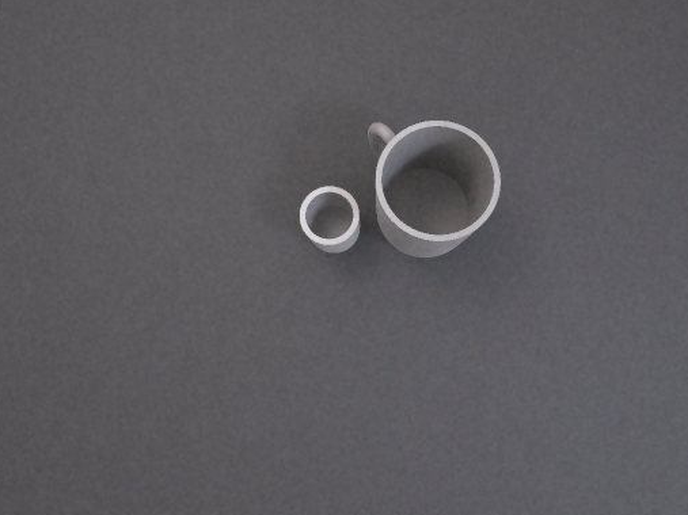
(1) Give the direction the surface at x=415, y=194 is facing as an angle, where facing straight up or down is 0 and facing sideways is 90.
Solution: 0°.
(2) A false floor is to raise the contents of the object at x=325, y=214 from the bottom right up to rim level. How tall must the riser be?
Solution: 58 millimeters.
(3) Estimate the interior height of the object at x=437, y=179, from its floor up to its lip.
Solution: 117 millimeters.
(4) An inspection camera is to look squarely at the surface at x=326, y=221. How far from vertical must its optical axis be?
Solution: 0°.
